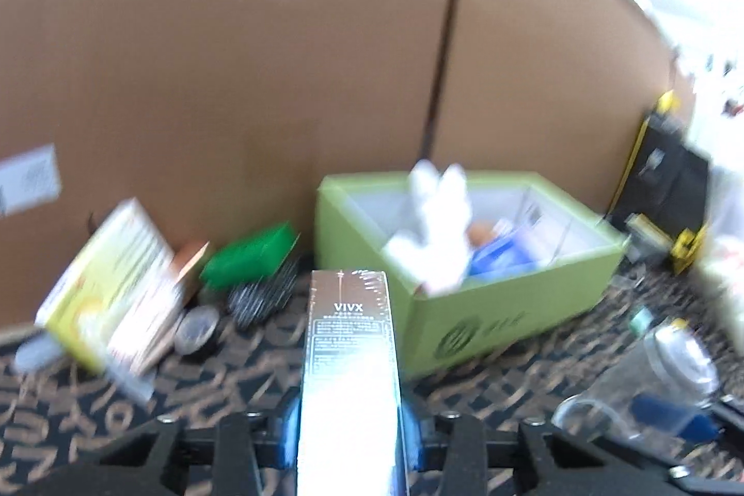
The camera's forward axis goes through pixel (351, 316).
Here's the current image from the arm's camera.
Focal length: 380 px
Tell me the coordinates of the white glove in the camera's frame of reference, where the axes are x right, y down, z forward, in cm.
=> (7.5, -6.5, 33.9)
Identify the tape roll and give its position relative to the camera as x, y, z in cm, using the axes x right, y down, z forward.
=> (-11.5, 1.5, 28.0)
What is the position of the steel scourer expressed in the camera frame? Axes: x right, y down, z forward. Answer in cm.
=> (-7.0, -0.8, 30.1)
